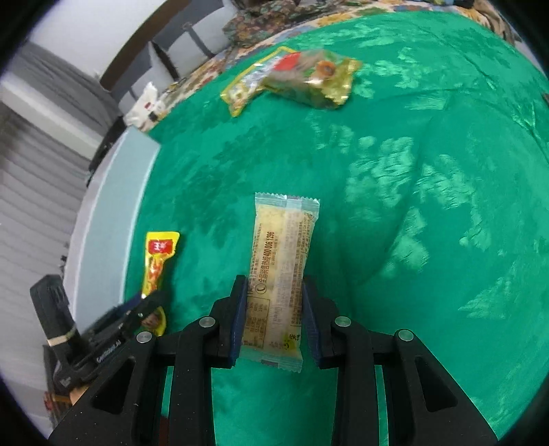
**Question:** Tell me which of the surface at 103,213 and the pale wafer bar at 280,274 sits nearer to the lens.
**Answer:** the pale wafer bar at 280,274

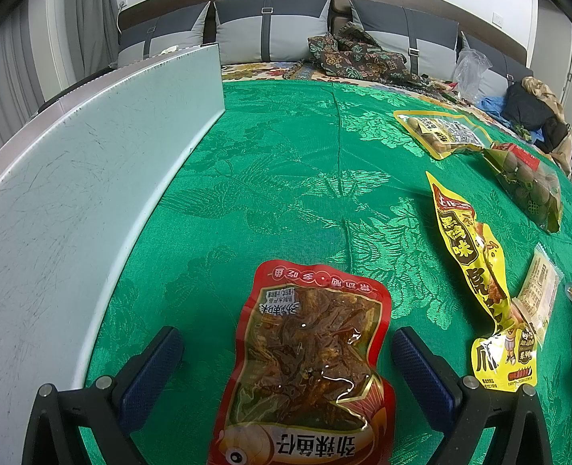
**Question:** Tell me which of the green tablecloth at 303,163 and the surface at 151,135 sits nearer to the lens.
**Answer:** the surface at 151,135

